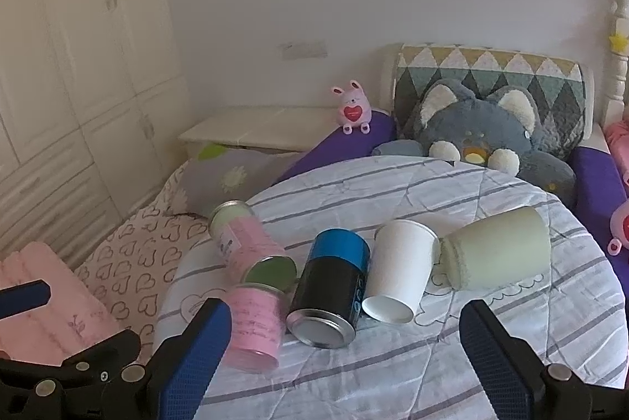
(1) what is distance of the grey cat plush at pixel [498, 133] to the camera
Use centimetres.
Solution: 89.2cm.
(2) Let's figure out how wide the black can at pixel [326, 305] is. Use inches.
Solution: 2.4in.
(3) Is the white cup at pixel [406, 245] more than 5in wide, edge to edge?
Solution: No.
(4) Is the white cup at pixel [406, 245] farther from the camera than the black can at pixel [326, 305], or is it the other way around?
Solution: The white cup.
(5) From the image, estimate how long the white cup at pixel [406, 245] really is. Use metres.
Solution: 0.104m.
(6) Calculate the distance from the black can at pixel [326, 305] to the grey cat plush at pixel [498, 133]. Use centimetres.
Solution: 82.1cm.
